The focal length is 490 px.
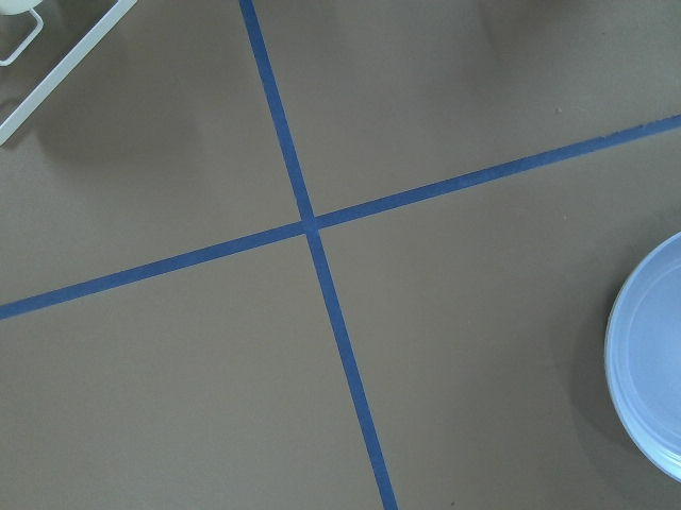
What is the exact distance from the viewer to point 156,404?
14.30 inches

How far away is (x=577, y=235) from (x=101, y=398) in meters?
0.375

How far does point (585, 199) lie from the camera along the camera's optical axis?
1.239 ft

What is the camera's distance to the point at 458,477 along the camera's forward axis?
1.211ft

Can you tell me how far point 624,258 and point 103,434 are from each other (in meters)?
0.411

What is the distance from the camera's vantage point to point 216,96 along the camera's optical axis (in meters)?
0.371

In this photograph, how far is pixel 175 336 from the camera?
36.5cm

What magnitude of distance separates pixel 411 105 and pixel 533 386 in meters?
0.231

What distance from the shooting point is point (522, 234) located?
37.6 centimetres

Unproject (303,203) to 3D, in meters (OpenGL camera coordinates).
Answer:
(-0.028, 0.041, -0.370)

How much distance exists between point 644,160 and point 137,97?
15.25 inches

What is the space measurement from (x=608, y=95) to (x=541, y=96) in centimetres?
5.3

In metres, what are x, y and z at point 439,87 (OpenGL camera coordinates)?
(0.075, 0.129, -0.376)

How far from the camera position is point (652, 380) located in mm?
373

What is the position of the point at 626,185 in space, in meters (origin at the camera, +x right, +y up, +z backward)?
(0.219, 0.056, -0.379)

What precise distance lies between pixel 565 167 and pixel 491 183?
0.193 feet

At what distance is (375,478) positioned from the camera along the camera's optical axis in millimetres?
367

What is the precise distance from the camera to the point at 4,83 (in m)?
0.362
